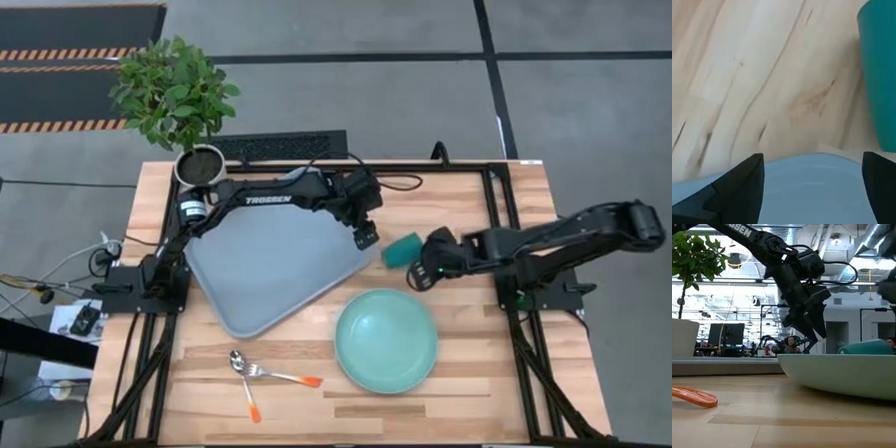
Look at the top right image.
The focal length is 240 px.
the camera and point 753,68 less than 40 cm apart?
Yes
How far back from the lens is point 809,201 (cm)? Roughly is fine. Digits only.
18
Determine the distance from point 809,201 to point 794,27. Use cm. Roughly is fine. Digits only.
14
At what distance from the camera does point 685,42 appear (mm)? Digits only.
196
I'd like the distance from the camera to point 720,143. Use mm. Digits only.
182
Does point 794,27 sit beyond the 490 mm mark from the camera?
No
